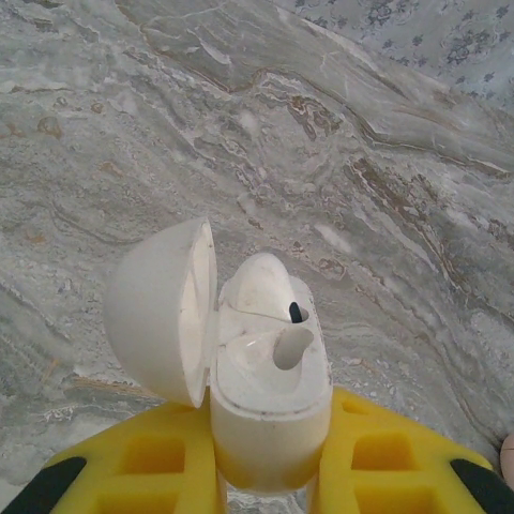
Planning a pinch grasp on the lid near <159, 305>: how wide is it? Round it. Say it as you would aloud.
Two centimetres
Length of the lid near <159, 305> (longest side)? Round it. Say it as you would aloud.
Three centimetres
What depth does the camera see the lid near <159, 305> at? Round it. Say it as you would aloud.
Six centimetres
